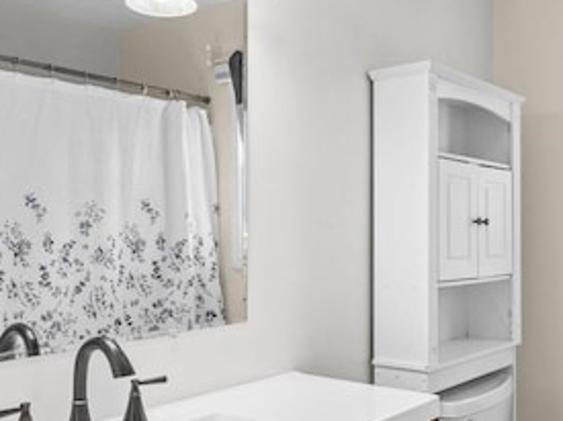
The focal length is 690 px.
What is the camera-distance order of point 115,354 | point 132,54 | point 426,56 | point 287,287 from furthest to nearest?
1. point 426,56
2. point 287,287
3. point 132,54
4. point 115,354

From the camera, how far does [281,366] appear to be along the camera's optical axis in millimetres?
1853

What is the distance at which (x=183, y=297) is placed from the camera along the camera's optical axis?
5.38 feet

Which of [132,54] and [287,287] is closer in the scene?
[132,54]

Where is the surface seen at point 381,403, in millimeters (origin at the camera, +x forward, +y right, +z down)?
(1498, 224, 429)

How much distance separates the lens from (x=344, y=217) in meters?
2.05

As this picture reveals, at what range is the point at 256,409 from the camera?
1494 mm

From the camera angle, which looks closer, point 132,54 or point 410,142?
point 132,54

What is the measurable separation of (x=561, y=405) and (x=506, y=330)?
462 mm

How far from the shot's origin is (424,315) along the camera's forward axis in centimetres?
198

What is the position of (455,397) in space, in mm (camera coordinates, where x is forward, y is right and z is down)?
(2138, 559, 603)

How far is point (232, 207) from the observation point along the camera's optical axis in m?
1.73

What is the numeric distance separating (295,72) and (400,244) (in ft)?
1.94

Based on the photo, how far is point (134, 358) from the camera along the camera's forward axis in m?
1.53

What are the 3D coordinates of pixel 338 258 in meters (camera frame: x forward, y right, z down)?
(2.03, 0.17, 0.14)

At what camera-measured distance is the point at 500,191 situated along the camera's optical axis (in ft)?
7.64

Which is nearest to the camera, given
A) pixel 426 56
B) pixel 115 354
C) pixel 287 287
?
pixel 115 354

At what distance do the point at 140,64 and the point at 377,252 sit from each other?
3.01 ft

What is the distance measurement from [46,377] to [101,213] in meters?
0.34

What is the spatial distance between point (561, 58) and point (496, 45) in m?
0.31

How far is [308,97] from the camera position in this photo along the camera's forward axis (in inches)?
76.8

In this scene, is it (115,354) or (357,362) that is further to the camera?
(357,362)

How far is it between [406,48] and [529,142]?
2.42 feet
